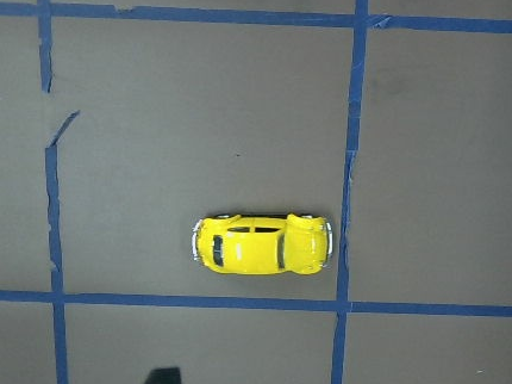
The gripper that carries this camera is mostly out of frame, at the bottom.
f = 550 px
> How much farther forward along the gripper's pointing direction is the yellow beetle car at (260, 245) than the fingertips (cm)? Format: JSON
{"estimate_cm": 26.9}
